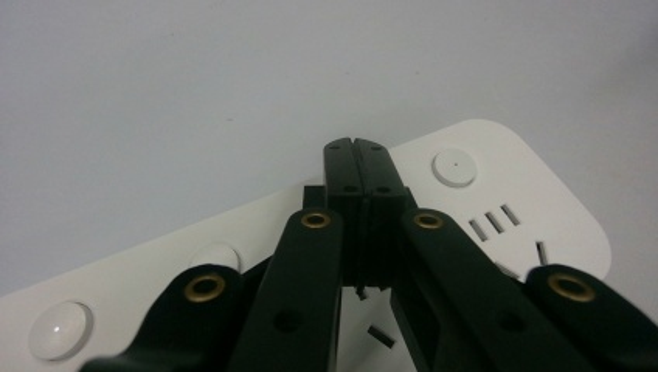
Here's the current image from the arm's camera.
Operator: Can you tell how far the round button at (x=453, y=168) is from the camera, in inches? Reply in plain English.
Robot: The z-distance from the camera to the round button at (x=453, y=168) is 4.6 in.
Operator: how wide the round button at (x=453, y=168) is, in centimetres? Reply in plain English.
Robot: A gripper closing on the round button at (x=453, y=168) needs an opening of about 1.5 cm.
